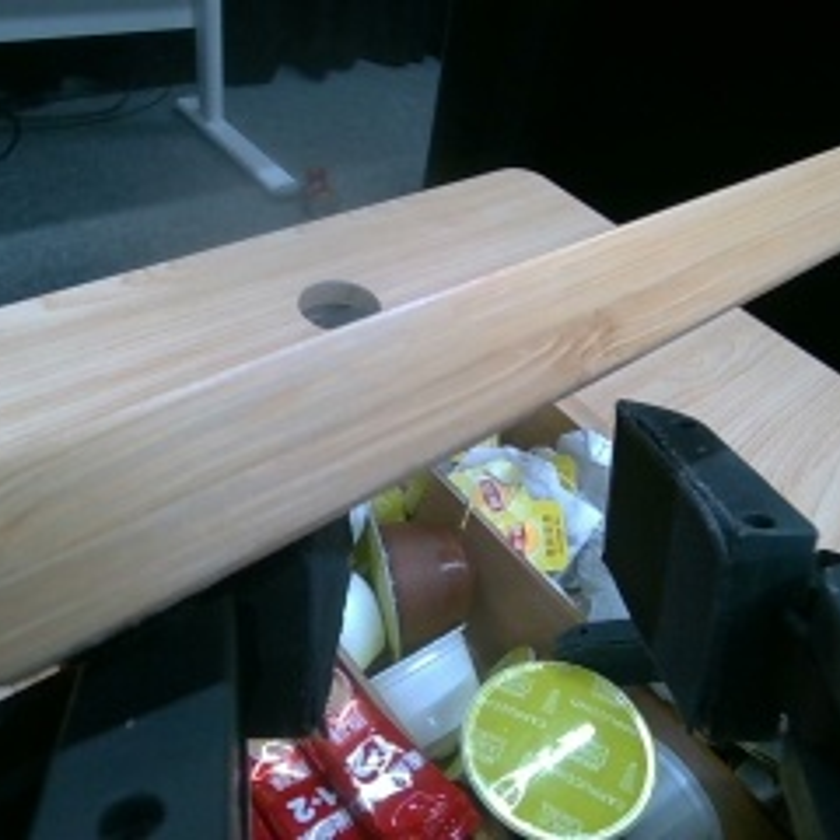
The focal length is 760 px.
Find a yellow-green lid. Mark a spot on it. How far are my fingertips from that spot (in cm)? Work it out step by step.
Where the fingertips would meet: at (471, 471), depth ~ 11.4 cm
Yellow-green lid: at (558, 743), depth ~ 20.6 cm
Ahead = object depth - fingertip depth = 20.6 - 11.4 = 9.2 cm
Right of the fingertips ~ 3.2 cm
Down from the fingertips ~ 8.0 cm
Total distance = sqrt(ahead**2 + right**2 + down**2) = sqrt(9.2**2 + 3.2**2 + 8.0**2) = 12.6 cm
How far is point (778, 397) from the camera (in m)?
0.464
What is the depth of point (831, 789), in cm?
6.5
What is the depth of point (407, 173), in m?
1.959
